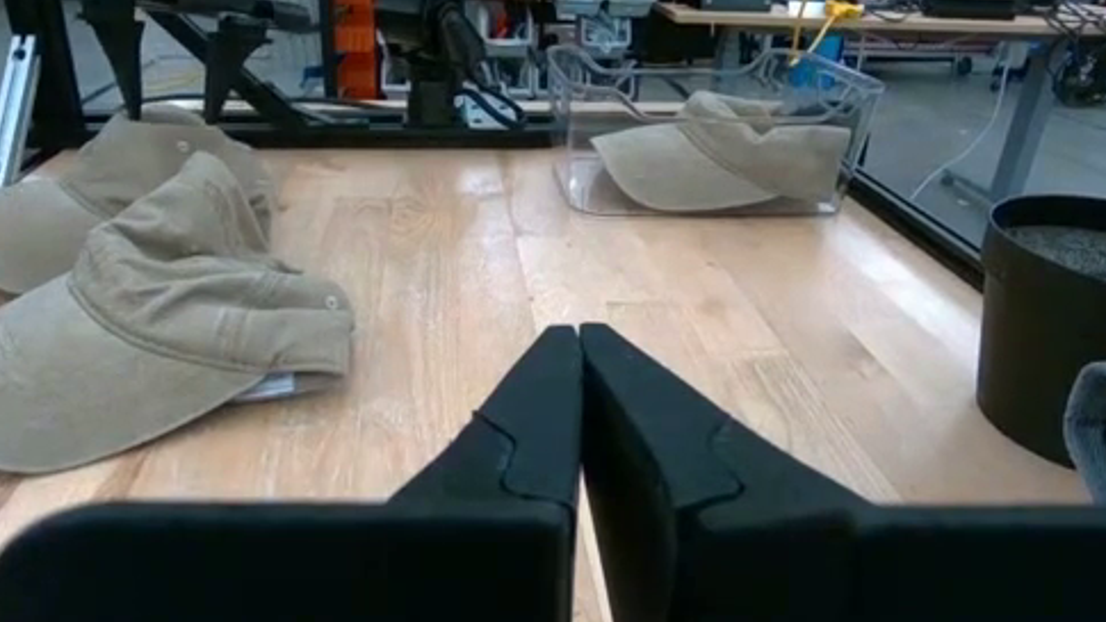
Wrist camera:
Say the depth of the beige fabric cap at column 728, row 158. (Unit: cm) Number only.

57.0

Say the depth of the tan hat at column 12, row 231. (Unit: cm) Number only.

45.3

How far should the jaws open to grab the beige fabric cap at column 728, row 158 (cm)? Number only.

8.7

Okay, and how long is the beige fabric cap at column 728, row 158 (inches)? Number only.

7.5

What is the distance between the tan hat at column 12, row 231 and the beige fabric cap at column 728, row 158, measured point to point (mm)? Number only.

493

